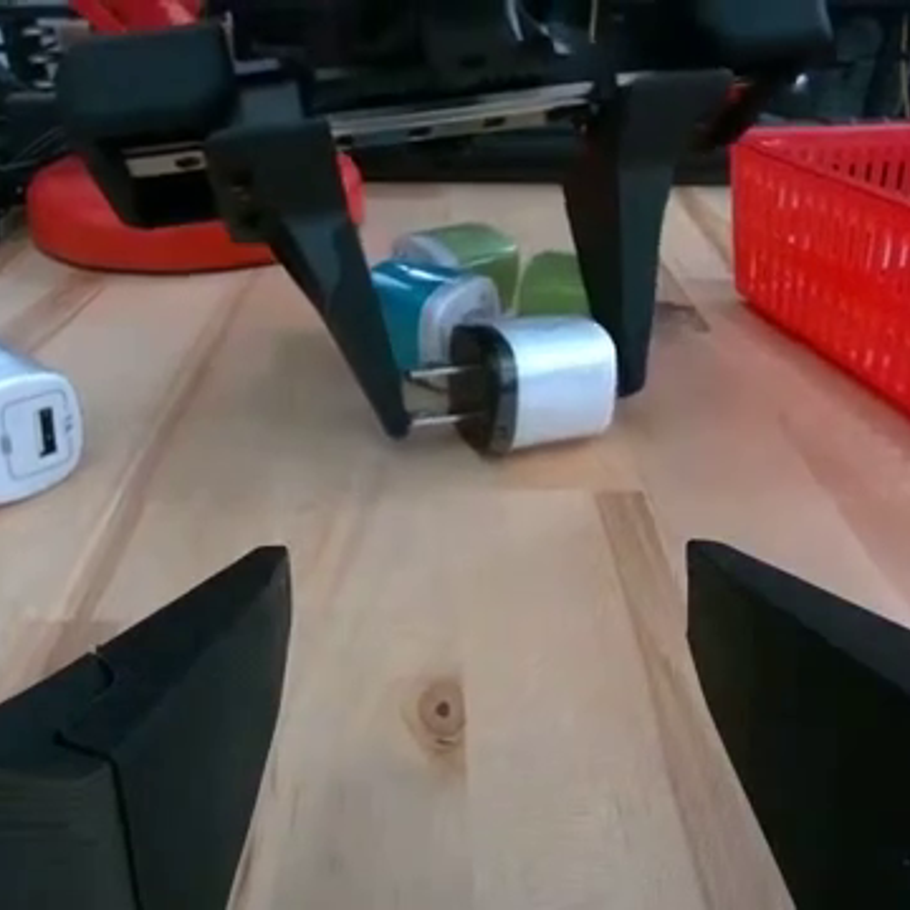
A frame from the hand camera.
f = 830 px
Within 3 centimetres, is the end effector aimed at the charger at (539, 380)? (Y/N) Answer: Y
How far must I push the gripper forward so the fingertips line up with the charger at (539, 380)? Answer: The charger at (539, 380) is 3.7 inches ahead.
